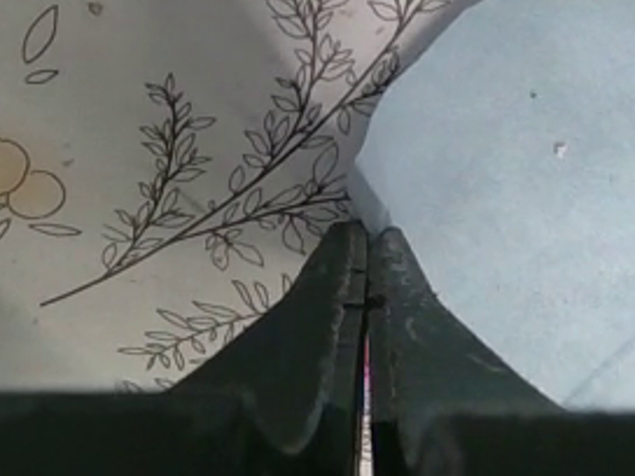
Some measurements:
(1) Distance between the point at (605, 113) and the point at (381, 318) please
Measure in inches. Reply in plain English.
Solution: Close to 3 inches.
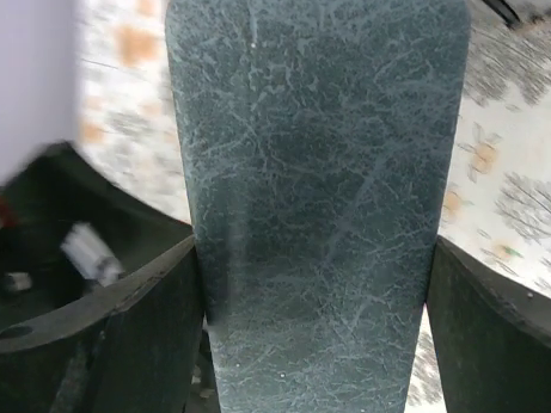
(2) Distance between the point at (220, 152) and the point at (259, 299) please
Measure in inches. Reply in plain English.
Solution: Close to 2 inches.
